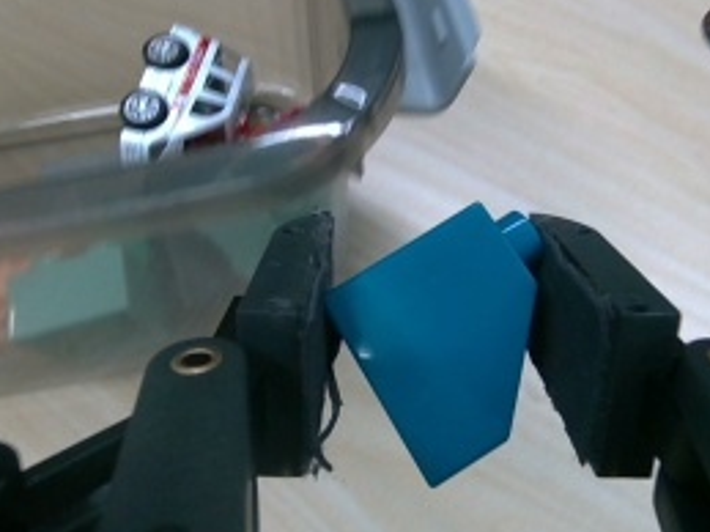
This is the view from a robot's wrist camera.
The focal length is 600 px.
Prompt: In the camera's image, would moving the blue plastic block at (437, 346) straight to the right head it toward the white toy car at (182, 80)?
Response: no

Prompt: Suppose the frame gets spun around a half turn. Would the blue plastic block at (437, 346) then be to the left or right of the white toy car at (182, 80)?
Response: left

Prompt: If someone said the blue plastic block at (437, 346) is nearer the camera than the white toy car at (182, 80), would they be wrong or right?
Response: right

